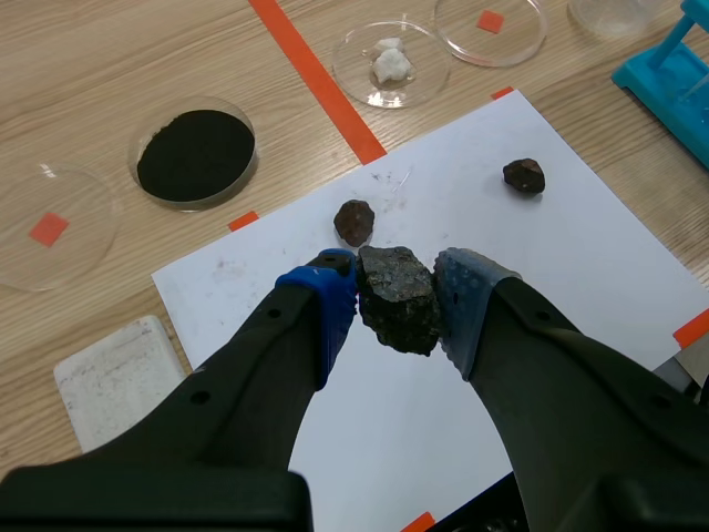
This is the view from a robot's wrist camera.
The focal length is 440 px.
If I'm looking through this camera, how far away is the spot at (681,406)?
approximately 7.2cm

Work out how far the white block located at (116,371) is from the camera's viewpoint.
approximately 24.4cm

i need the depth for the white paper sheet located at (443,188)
approximately 30.5cm

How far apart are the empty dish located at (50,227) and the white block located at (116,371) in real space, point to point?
approximately 12.4cm

